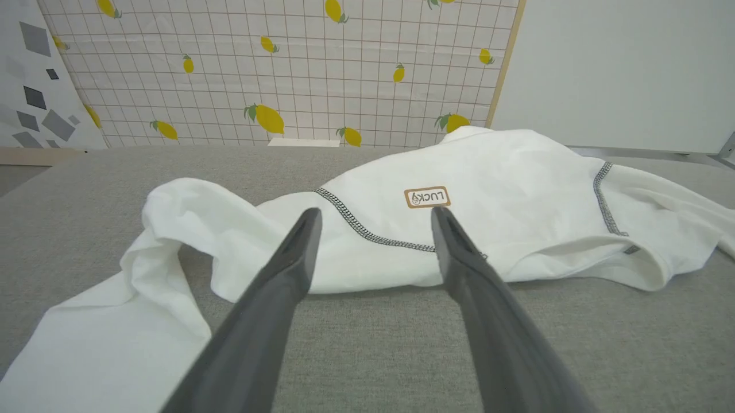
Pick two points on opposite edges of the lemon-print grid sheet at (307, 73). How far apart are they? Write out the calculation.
True span: about 125.3 cm
Edges: (70, 73), (498, 73)
Apparent span = 498 - 70 = 428 px
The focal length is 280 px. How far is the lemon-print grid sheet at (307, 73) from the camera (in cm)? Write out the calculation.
Depth = focal length * true span / apparent span = 280 * 125.3 / 428 = 82.0 cm
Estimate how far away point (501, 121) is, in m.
1.055
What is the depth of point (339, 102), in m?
0.845
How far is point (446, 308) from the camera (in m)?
0.186
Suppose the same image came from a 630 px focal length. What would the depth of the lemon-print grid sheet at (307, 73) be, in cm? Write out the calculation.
Depth = focal length * true span / apparent span = 630 * 125.3 / 428 = 184.4 cm
